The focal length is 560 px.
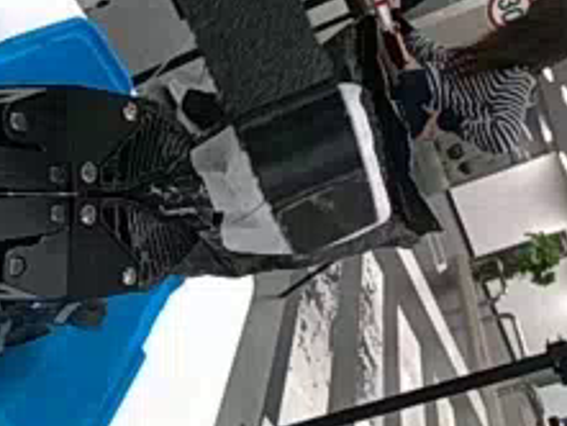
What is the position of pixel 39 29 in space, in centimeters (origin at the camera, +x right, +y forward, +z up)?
(-19.1, 47.2, 14.7)

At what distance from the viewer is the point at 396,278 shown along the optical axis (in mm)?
4913

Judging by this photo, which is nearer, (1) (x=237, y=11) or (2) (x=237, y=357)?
(1) (x=237, y=11)

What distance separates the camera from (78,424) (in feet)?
1.281

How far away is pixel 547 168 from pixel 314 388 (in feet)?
16.392

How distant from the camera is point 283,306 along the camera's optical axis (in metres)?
2.725

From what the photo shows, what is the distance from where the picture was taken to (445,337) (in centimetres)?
603.9

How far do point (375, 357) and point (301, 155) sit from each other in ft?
12.043

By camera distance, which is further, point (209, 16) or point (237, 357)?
point (237, 357)

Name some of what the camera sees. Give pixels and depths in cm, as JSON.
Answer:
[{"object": "packet", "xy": [316, 178], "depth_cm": 16.0}]

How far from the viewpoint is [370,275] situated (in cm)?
420.3

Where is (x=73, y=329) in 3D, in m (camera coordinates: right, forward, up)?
(-0.162, 0.473, -0.091)

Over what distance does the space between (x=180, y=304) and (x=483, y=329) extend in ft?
22.465

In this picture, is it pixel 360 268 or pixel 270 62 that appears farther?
pixel 360 268

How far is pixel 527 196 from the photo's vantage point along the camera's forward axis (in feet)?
21.454

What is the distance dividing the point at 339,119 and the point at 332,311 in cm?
317.9

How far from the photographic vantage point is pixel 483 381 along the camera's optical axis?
1732mm

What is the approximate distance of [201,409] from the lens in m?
0.611
